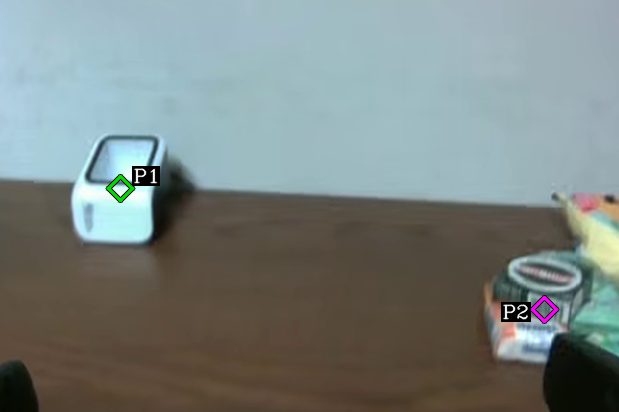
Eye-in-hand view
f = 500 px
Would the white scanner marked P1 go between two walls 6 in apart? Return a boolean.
True

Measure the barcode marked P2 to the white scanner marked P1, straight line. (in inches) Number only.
16.4

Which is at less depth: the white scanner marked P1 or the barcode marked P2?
barcode

